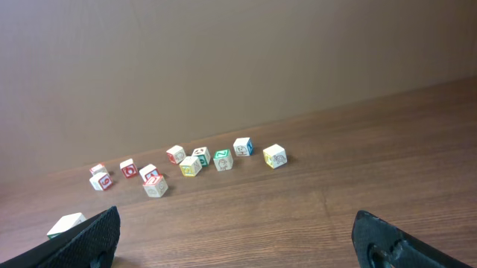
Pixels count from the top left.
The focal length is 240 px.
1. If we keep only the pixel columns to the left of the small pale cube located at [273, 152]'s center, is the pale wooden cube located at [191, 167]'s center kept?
yes
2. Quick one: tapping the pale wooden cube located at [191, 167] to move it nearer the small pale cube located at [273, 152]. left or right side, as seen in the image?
left
